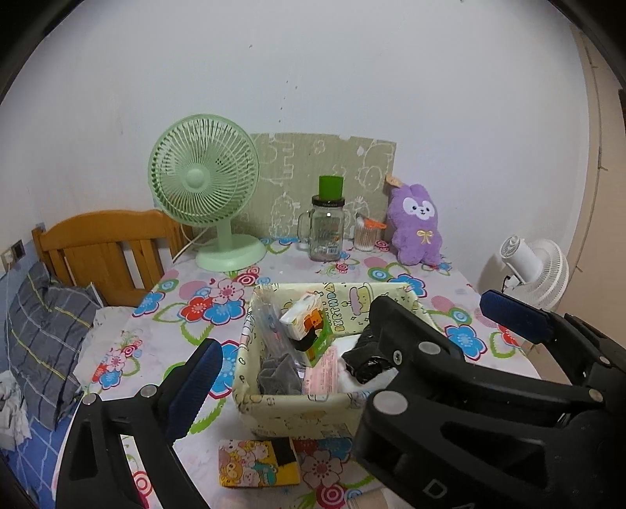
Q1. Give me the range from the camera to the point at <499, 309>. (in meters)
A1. 0.118 meters

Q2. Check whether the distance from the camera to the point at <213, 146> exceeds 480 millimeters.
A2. no

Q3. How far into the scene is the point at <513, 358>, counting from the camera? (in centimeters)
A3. 28.4 centimeters

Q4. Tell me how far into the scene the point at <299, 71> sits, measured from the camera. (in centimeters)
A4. 43.1 centimeters

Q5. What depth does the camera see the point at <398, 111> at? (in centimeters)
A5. 49.0 centimeters

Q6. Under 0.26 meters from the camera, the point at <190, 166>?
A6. no

